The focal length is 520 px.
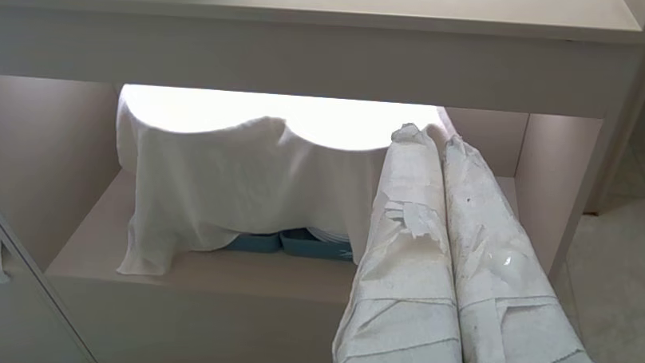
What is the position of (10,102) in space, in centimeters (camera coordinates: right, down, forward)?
(-46.1, -11.8, 84.9)

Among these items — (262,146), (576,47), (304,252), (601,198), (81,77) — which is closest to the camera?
(576,47)

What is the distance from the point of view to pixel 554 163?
2.386 feet

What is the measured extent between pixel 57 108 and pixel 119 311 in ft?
1.215

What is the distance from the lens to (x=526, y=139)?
956mm

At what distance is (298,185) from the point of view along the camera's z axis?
2.642ft

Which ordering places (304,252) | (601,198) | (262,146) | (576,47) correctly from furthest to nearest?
1. (601,198)
2. (304,252)
3. (262,146)
4. (576,47)

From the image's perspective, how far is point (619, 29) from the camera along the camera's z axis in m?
0.453

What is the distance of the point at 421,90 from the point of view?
55.0 centimetres

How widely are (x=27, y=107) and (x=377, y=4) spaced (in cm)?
63.6

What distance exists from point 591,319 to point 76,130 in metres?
1.208

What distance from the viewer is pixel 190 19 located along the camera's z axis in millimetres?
548

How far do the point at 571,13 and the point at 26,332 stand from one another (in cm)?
112.1

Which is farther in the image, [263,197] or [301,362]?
[301,362]

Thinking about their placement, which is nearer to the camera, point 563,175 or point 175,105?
point 563,175

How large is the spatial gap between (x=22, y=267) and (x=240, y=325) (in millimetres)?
370

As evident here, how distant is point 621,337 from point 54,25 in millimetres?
1284

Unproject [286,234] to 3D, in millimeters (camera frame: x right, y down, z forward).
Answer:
(-59, 91, 916)

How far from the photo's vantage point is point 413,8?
50.3 centimetres

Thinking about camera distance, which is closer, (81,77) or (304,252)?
(81,77)

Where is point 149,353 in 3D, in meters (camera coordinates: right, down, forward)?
(-0.337, 0.342, 1.079)

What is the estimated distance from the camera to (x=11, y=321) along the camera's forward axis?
1074 mm

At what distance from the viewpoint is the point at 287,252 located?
928 mm
